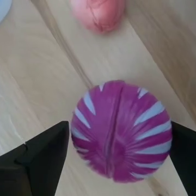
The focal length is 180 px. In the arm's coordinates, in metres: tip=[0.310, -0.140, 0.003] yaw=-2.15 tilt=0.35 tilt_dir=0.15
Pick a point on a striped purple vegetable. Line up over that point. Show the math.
Striped purple vegetable: at (121, 129)
Where the gripper would land: (117, 130)
Error right in the picture: about 0.006 m
Error up in the picture: about 0.007 m
Picture right, in the arm's axes = (cos(yaw), sin(yaw)) = (cos(-2.15), sin(-2.15)) = (-0.547, -0.837)
Picture up, in the arm's axes = (-sin(yaw), cos(yaw)) = (0.837, -0.547)
Move = error right * picture right + error up * picture up = 0.006 * (-0.547, -0.837) + 0.007 * (0.837, -0.547) = (0.003, -0.009) m
New position = tip + move = (0.310, -0.140) + (0.003, -0.009) = (0.313, -0.149) m
Distance to move = sqrt(0.003^2 + (-0.009)^2) = 0.009 m
Lined up to begin with (within 0.02 m)? 0.009 < 0.02, so yes
